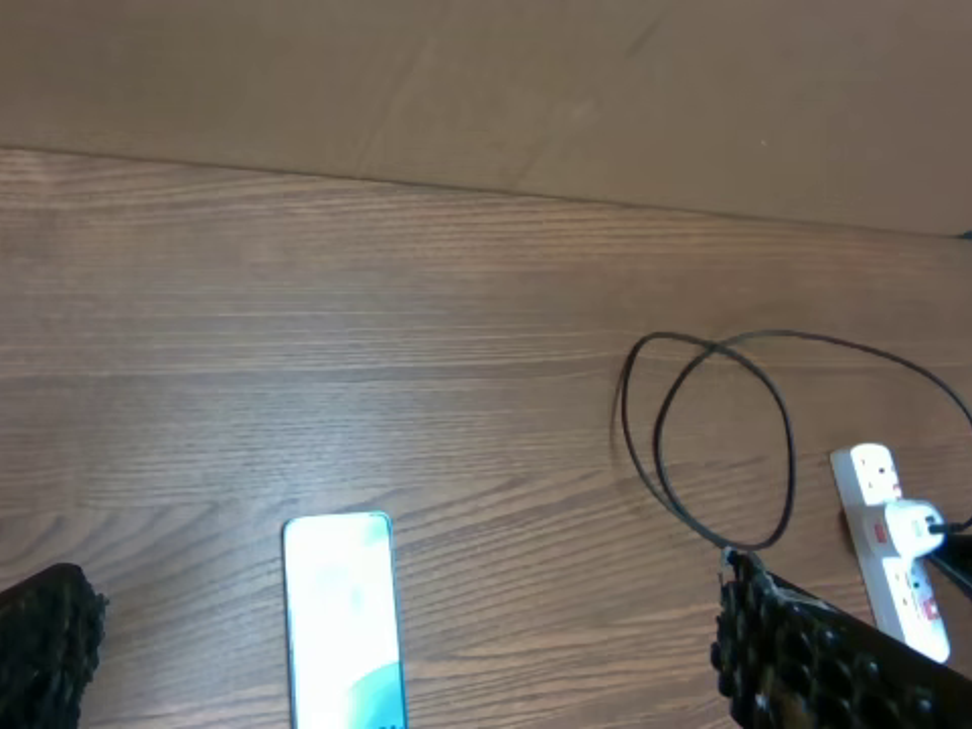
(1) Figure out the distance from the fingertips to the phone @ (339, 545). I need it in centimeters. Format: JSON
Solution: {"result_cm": 37.7}
